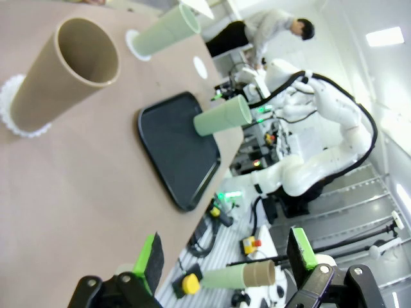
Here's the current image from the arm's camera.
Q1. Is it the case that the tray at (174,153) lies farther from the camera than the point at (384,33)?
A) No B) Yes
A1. A

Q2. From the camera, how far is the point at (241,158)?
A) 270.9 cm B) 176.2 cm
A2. A

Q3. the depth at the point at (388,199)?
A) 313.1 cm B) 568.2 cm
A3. A

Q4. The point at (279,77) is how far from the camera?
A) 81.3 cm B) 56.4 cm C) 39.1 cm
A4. A

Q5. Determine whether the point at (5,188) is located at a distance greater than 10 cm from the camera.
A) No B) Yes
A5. B

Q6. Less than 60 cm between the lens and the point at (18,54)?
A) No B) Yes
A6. B

